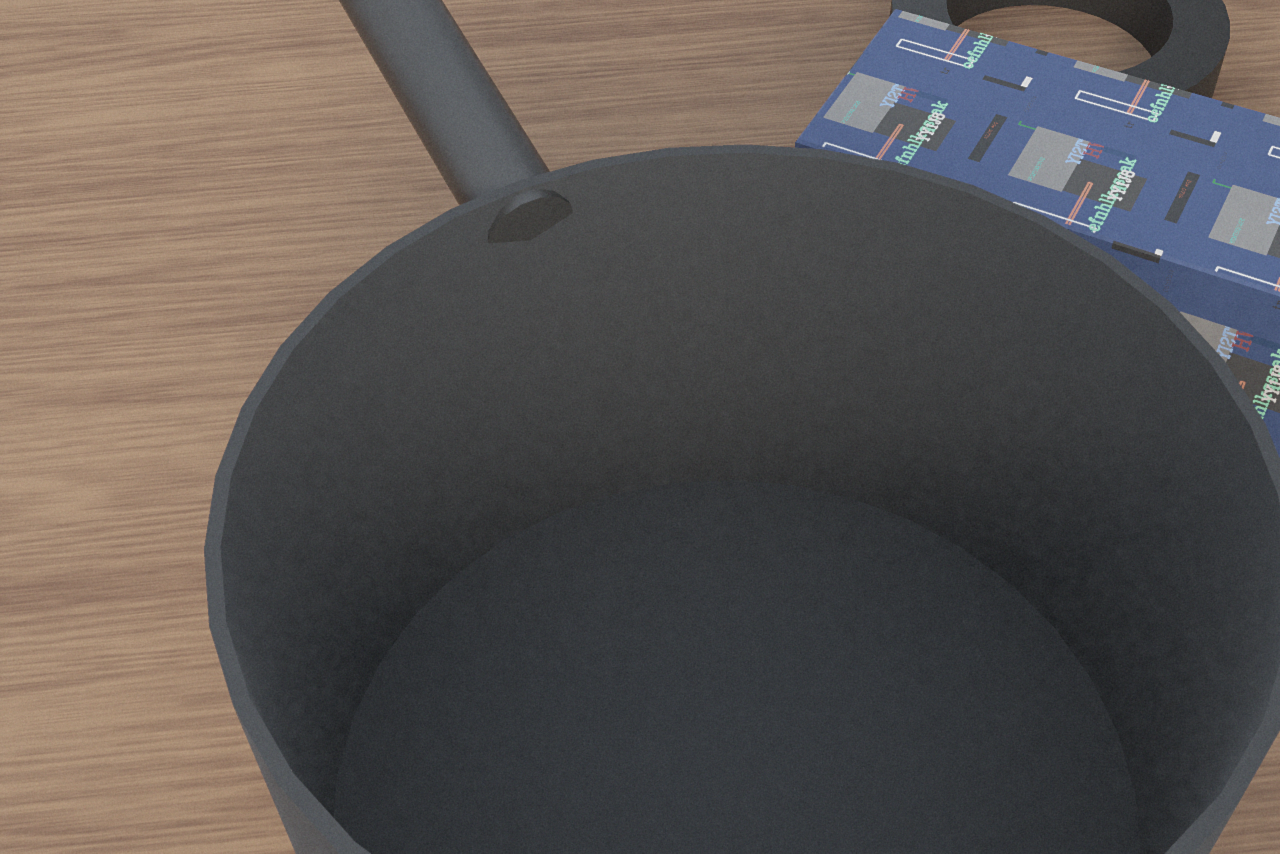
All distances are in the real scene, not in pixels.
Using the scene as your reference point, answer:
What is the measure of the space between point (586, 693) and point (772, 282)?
0.363 feet

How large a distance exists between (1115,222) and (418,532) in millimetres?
193

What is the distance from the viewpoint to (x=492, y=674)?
411 millimetres

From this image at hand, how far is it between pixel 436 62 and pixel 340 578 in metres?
0.121

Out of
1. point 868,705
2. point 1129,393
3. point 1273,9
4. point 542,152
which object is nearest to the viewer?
point 1129,393

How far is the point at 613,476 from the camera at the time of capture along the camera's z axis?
0.444 m

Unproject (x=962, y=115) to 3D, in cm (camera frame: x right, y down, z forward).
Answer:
(8.8, -8.5, 45.2)

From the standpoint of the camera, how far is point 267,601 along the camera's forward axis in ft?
1.093

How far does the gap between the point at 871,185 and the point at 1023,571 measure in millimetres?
113

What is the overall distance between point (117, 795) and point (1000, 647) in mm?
219

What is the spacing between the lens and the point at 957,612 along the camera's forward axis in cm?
42.2

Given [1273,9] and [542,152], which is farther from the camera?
[1273,9]

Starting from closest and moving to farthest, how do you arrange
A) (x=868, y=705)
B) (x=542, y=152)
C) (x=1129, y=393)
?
1. (x=1129, y=393)
2. (x=868, y=705)
3. (x=542, y=152)

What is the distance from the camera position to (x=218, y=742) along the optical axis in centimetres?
40.4

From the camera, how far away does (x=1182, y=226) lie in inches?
16.57

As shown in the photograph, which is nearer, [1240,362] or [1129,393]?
[1129,393]

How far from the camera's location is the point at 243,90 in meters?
0.579

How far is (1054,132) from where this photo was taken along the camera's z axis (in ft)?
1.466

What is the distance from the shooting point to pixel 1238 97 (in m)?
0.568

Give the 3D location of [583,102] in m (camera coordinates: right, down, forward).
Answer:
(-0.020, -0.112, 0.572)

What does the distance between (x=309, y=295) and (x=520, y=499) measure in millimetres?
120

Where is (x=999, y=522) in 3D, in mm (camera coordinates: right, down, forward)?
(91, 24, 418)
